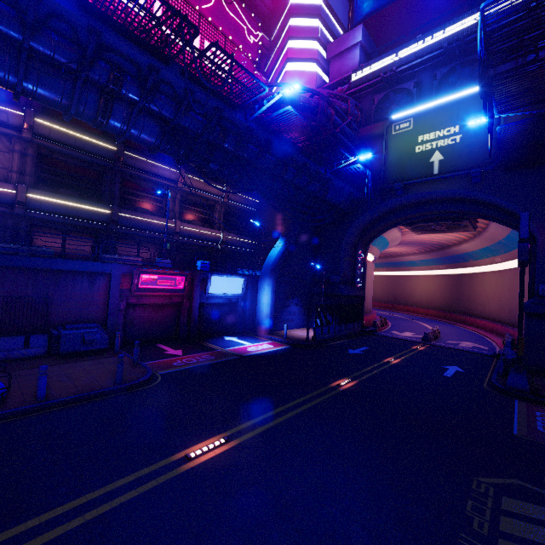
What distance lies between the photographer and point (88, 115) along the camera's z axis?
10938mm

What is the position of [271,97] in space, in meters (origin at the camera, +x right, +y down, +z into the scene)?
(-0.06, -8.05, 12.53)

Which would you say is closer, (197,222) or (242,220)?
(197,222)

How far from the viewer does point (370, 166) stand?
24.3m

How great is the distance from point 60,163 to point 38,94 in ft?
35.5

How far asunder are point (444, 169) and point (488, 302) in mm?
24710

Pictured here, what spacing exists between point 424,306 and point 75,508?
56657 millimetres

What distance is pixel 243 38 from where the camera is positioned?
2759cm

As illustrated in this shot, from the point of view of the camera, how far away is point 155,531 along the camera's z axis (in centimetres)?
472

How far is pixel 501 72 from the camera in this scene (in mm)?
10141

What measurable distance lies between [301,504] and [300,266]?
21.0m

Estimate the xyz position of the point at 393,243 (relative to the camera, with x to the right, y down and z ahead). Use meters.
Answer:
(16.14, -3.91, 36.25)

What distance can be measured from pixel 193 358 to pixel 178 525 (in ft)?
34.0

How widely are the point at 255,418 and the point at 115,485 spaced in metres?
4.16

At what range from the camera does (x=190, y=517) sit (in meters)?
5.05

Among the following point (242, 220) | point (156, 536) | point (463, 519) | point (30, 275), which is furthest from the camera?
point (242, 220)

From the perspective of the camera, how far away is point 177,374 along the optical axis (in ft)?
40.3

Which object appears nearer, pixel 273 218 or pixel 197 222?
pixel 197 222

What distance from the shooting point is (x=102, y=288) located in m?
15.3

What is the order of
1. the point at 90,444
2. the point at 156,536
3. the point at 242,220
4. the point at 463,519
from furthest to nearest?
1. the point at 242,220
2. the point at 90,444
3. the point at 463,519
4. the point at 156,536

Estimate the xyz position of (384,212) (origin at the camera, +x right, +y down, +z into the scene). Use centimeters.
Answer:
(1031, -553, 2508)

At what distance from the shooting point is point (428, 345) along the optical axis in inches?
906

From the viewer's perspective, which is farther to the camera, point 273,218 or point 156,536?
point 273,218
